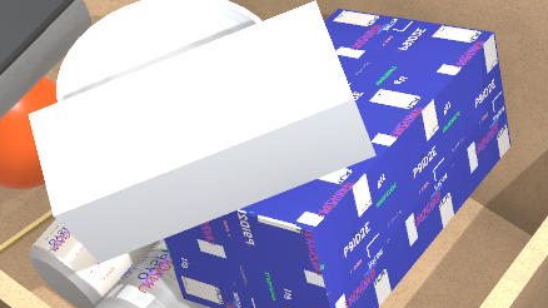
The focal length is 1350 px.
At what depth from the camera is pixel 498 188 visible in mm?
769

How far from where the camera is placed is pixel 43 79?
0.750 metres

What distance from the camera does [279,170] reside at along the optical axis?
55.9 cm

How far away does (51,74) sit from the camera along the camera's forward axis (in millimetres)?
828

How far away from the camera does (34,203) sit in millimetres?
774

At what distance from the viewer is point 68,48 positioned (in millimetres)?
716

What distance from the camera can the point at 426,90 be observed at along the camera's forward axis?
636 millimetres

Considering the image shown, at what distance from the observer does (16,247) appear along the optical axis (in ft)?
2.484
